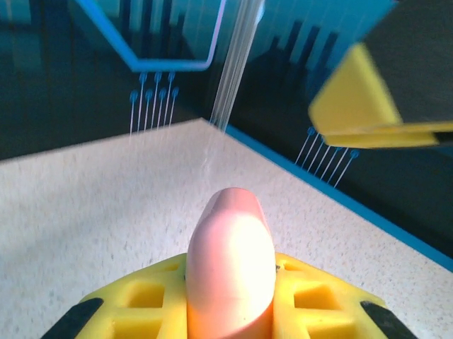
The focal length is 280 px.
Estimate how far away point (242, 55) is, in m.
0.693
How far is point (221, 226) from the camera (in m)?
0.061
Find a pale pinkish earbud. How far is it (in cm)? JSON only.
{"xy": [230, 268], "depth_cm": 5.6}
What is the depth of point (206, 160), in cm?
58.9
